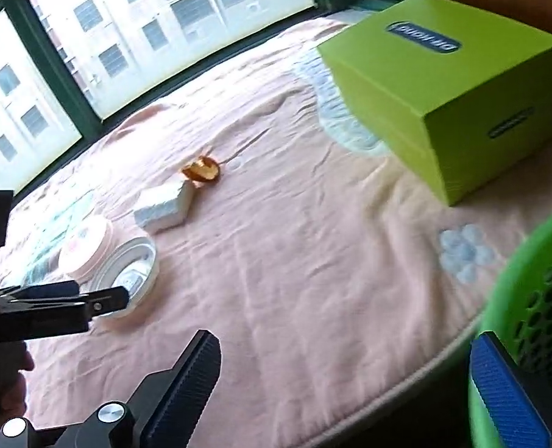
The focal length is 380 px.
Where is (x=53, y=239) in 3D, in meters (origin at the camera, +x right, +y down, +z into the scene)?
(-0.364, 0.021, 0.532)

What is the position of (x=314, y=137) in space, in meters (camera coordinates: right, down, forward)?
(0.040, -0.094, 0.399)

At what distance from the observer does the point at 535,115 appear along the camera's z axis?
0.224m

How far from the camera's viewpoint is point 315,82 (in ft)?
1.649

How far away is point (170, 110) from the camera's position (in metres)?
0.665

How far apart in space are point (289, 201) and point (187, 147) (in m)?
0.239

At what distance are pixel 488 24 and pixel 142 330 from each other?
1.291 ft

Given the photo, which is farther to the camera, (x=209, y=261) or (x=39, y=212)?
(x=39, y=212)

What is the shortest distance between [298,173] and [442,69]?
0.576 feet

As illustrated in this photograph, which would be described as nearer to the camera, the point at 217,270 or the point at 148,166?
the point at 217,270

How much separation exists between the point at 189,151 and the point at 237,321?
30.2cm

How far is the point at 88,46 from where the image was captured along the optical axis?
0.671 m

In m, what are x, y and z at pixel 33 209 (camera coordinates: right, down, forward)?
(-0.520, -0.034, 0.676)

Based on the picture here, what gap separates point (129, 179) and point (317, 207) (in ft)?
1.122

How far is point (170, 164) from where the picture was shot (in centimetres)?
50.1

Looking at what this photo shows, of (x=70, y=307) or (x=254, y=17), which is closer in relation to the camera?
(x=70, y=307)

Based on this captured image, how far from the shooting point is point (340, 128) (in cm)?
39.3

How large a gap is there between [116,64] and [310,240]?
0.679 m

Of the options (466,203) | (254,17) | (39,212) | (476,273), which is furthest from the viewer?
(254,17)

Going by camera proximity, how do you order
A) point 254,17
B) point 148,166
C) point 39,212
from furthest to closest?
point 254,17
point 39,212
point 148,166

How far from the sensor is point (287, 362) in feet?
0.760

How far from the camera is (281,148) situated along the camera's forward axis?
1.348 ft

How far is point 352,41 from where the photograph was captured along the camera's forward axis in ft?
1.076
